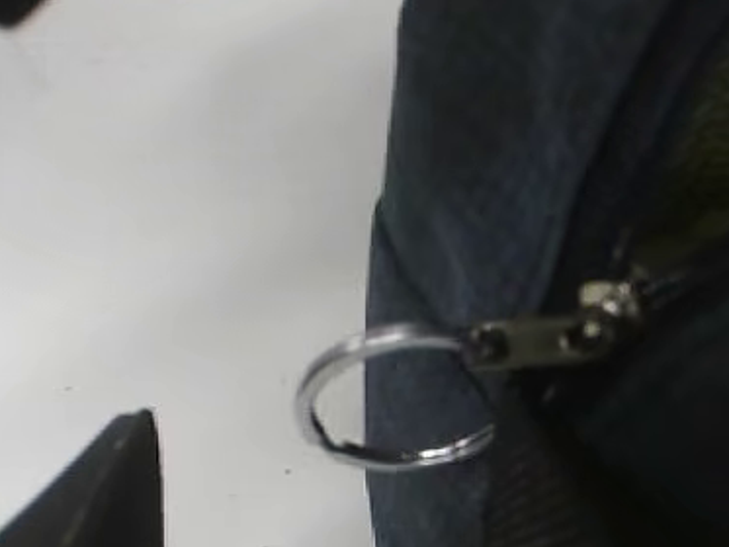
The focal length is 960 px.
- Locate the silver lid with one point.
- not in view
- Locate the counter with one point.
- (2, 229)
